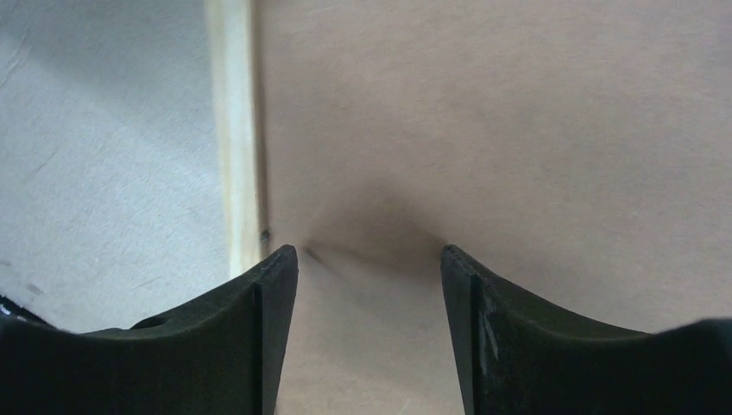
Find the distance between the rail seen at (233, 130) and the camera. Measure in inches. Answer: 6.1
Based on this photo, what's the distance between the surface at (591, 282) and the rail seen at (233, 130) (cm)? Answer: 16.1
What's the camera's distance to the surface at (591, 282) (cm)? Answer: 15.4
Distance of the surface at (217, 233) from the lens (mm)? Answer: 175
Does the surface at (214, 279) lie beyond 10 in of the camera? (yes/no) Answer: no
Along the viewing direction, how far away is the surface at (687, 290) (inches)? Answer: 5.9
